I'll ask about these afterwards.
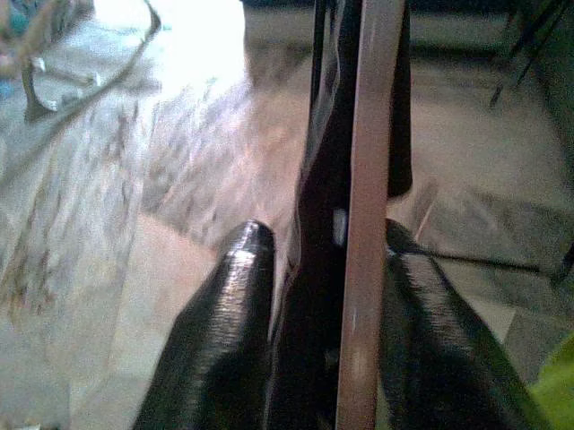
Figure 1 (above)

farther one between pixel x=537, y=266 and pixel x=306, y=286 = pixel x=537, y=266
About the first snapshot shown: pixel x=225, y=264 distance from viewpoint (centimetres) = 7.5
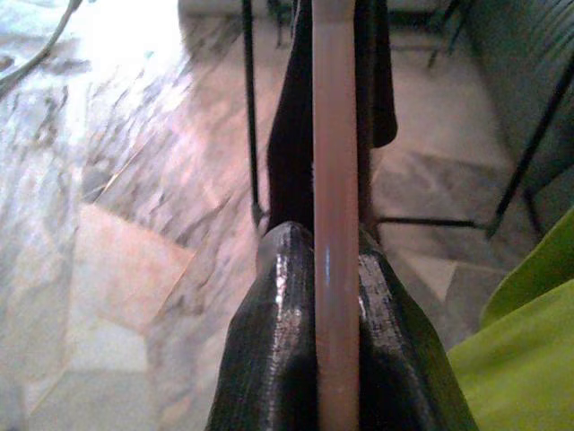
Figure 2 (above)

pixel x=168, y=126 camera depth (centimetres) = 101.5
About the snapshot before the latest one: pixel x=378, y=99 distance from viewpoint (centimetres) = 7.9
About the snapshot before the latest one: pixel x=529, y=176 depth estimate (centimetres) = 93.1
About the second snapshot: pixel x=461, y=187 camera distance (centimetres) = 90.2
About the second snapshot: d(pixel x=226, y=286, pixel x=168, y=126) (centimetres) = 49.9
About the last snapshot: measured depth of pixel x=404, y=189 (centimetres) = 90.1
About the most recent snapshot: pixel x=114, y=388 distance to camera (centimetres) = 69.1
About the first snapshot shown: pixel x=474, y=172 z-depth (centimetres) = 94.5
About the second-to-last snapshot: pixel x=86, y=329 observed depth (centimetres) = 78.1
